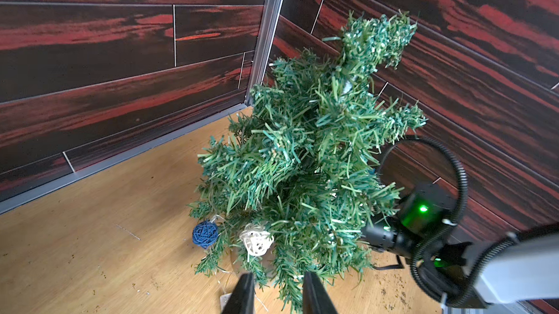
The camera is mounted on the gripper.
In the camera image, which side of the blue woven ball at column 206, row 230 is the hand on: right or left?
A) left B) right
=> B) right
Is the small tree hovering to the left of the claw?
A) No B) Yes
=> A) No
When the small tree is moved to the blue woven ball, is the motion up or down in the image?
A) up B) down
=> B) down
